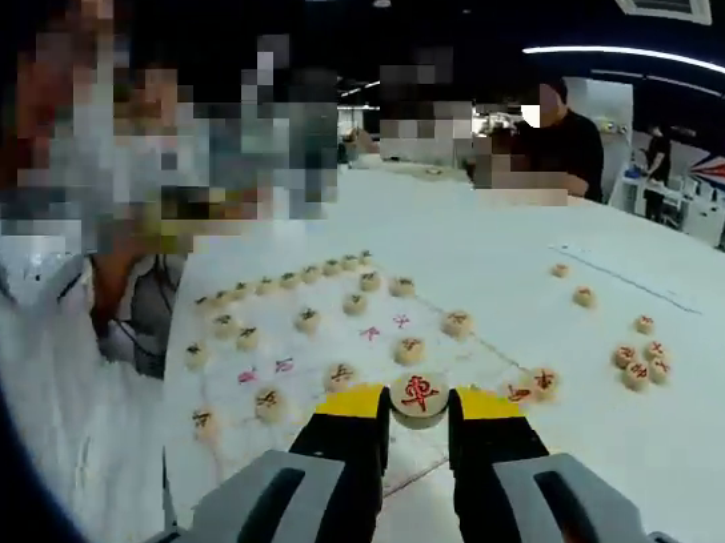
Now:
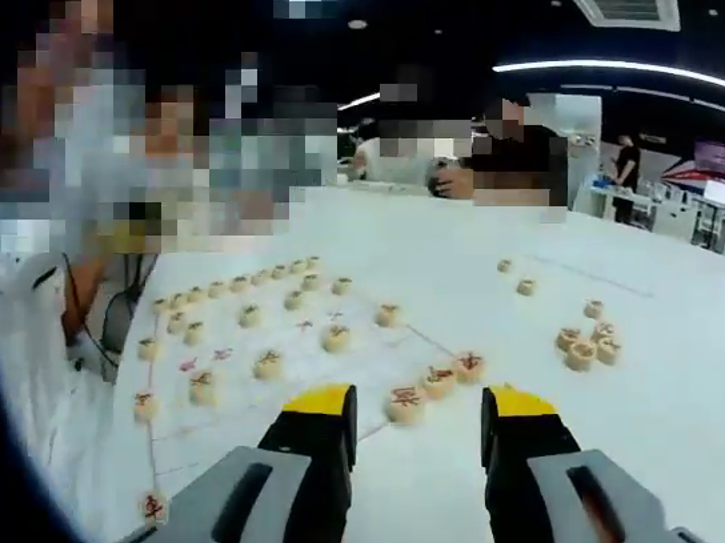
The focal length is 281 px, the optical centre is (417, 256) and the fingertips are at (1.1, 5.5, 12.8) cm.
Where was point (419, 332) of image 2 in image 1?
[486, 342]
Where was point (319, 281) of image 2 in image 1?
[377, 281]
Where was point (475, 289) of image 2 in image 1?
[532, 295]
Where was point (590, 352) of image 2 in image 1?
[645, 373]
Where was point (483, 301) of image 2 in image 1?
[542, 310]
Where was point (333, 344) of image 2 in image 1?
[407, 357]
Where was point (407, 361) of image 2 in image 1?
[480, 377]
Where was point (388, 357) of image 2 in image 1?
[462, 372]
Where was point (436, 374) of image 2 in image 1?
[515, 394]
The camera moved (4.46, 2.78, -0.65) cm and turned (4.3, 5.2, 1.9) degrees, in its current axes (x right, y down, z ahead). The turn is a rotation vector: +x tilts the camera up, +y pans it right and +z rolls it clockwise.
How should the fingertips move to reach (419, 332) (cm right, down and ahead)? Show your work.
In image 1: (486, 342)
Lens distortion: too large to triangulate
Depth by eye ≈ 24.9 cm
Right of the camera ≈ 0.2 cm
Down from the camera ≈ 6.9 cm
Offset = (right, down, depth) − fingertips = (0.2, 6.9, 24.9) − (1.1, 5.5, 12.8) = (-0.9, 1.4, 12.1) cm
Is that point where the fingertips would close? no
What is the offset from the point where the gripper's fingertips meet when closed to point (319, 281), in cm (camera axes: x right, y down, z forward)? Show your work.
In image 1: (377, 281)
Lens distortion: too large to triangulate
Depth by eye ≈ 32.7 cm
Right of the camera ≈ -11.9 cm
Down from the camera ≈ 3.0 cm
Offset = (right, down, depth) − fingertips = (-11.9, 3.0, 32.7) − (1.1, 5.5, 12.8) = (-13.0, -2.5, 19.9) cm
Is that point where the fingertips would close? no
